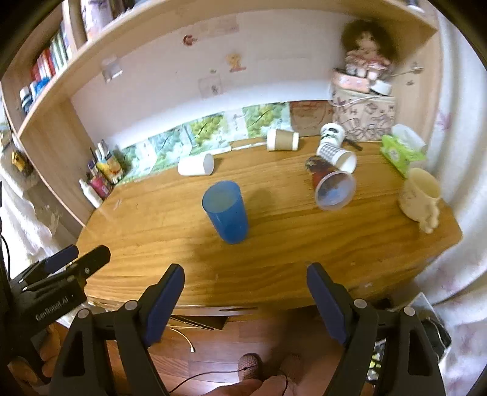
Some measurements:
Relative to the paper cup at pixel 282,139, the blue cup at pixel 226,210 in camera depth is closer.
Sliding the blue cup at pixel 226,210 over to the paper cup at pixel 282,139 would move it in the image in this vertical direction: up.
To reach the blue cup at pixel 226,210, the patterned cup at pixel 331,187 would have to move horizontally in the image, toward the left.
